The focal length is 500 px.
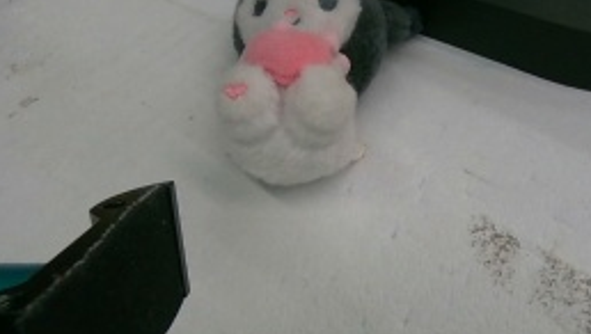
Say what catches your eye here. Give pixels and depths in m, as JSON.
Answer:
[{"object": "plush toy", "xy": [298, 67], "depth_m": 0.169}]

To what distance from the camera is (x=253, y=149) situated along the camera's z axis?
17.4 cm

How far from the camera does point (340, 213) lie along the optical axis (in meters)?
0.189

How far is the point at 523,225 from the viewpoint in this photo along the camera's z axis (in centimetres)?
17.3

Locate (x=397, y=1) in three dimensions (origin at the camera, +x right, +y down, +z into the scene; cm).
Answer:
(5.3, -8.6, 25.6)

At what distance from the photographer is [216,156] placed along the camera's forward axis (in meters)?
0.217

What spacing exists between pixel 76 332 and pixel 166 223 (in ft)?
0.084

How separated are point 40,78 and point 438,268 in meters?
0.219

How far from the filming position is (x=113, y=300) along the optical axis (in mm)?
73

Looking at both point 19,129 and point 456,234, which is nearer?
point 456,234

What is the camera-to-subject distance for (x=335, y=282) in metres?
0.169

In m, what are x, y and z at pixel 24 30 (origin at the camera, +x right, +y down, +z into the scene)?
(-0.150, -0.076, 0.303)

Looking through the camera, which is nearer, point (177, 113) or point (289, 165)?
point (289, 165)

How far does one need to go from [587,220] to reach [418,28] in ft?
0.423

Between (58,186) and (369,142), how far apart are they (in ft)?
0.422

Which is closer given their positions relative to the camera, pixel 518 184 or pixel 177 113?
pixel 518 184

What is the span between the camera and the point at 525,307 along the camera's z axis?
0.500 feet

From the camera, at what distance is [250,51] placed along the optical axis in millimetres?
177
